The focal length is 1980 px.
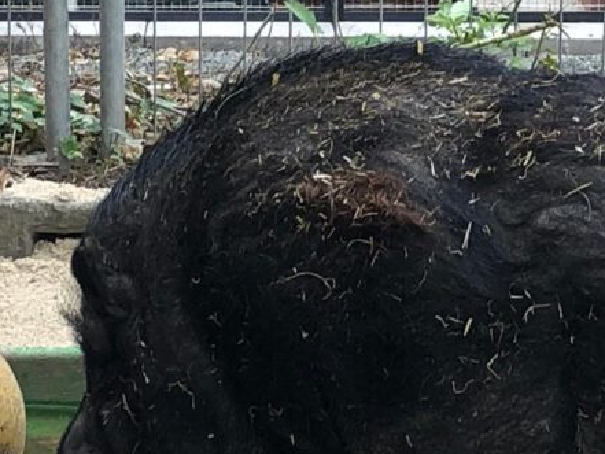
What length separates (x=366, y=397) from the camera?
4130 mm

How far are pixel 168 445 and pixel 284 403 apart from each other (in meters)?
0.38

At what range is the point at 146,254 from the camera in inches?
178

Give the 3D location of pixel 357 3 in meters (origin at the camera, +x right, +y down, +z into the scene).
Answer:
(0.25, -1.03, 9.08)

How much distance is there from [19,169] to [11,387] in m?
3.02

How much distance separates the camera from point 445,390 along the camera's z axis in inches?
158

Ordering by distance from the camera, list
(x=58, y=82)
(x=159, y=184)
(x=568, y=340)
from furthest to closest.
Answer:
(x=58, y=82), (x=159, y=184), (x=568, y=340)

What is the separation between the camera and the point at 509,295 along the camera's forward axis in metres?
3.90

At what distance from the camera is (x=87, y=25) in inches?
365

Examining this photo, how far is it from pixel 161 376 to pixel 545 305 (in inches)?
40.2

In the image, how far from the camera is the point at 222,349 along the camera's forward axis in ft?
14.4

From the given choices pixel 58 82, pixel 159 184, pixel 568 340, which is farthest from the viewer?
pixel 58 82

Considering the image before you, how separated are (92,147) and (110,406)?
11.0ft

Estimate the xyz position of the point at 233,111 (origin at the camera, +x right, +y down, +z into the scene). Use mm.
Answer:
(-159, -267, 4571)

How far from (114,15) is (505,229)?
157 inches

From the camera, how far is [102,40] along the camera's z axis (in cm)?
773

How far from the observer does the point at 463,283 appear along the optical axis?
3938 mm

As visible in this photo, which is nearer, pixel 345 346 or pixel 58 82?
pixel 345 346

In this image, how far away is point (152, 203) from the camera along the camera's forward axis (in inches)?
180

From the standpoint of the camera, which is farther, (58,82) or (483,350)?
(58,82)

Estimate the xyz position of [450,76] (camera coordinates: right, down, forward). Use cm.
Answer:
(33, -34, 444)

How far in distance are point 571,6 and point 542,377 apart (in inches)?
217
